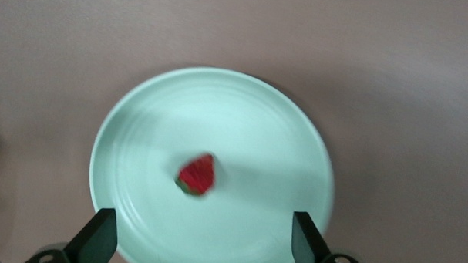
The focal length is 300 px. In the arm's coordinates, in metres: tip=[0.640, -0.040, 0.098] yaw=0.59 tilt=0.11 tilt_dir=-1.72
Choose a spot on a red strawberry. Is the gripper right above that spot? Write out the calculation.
Red strawberry: pixel (194, 180)
Where the gripper would land: (220, 167)
Offset right in the picture ≈ -0.018 m
Offset up in the picture ≈ -0.002 m
Picture right, in the arm's axes = (cos(yaw), sin(yaw)) = (cos(0.59), sin(0.59)) = (0.831, 0.556)
Picture up, in the arm's axes = (-sin(yaw), cos(yaw)) = (-0.556, 0.831)
Move = offset right × picture right + offset up × picture up = -0.018 × (0.831, 0.556) + (-0.002) × (-0.556, 0.831) = (-0.014, -0.012) m
Goal = tip + move = (0.640, -0.040) + (-0.014, -0.012) = (0.626, -0.052) m
Distance to move = √((-0.014)² + (-0.012)²) = 0.018 m
Lined up (within 0.02 m)? 0.018 < 0.02, so yes
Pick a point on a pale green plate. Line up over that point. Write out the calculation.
Pale green plate: pixel (222, 242)
Where the gripper would land: (220, 167)
Offset right in the picture ≈ 0.001 m
Offset up in the picture ≈ -0.073 m
Picture right, in the arm's axes = (cos(yaw), sin(yaw)) = (cos(0.59), sin(0.59)) = (0.831, 0.556)
Picture up, in the arm's axes = (-sin(yaw), cos(yaw)) = (-0.556, 0.831)
Move = offset right × picture right + offset up × picture up = 0.001 × (0.831, 0.556) + (-0.073) × (-0.556, 0.831) = (0.041, -0.060) m
Goal = tip + move = (0.640, -0.040) + (0.041, -0.060) = (0.681, -0.100) m
Distance to move = √(0.041² + (-0.060)²) = 0.073 m
Lined up before moving (within 0.02 m)? 0.073 ≥ 0.02, so no
